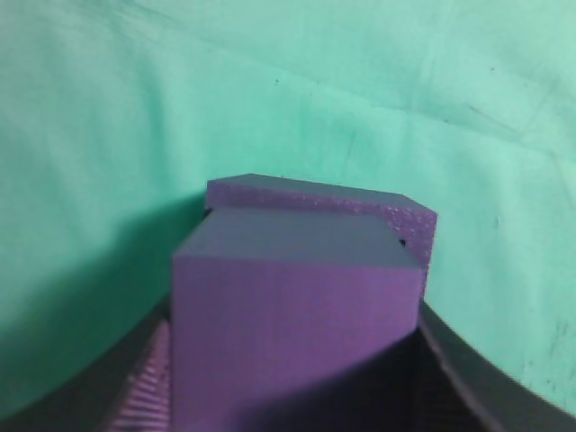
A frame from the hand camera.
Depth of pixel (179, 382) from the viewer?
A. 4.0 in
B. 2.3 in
A.
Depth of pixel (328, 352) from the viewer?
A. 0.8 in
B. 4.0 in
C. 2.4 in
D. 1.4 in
B.
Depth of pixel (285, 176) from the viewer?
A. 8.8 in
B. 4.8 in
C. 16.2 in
A.
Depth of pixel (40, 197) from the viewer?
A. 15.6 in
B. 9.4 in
B.
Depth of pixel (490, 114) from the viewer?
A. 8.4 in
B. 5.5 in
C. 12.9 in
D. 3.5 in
A.
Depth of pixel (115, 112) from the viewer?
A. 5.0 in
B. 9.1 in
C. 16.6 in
B.
